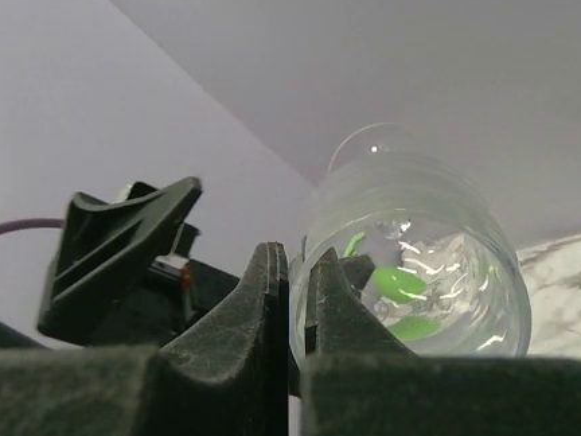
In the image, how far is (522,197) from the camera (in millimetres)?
786

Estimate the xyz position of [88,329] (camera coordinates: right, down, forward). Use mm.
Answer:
(-84, 46, 226)

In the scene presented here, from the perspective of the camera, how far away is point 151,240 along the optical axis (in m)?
0.209

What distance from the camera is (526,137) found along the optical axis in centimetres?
70.4

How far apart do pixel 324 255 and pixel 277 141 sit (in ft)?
2.899

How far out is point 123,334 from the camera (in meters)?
0.247

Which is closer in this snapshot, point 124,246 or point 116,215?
point 124,246

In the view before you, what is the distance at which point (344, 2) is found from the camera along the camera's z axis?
26.95 inches

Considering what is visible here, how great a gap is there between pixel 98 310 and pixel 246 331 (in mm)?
155

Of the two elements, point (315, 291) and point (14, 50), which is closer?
point (315, 291)

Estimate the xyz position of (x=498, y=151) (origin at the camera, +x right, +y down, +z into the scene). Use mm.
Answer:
(303, -97, 747)

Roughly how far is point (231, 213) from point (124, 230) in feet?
2.396

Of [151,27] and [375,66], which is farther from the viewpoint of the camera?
[151,27]

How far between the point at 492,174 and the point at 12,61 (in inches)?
30.48

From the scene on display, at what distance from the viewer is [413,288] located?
6.98 inches

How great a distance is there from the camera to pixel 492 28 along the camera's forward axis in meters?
0.612

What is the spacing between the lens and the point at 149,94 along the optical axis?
94.3cm

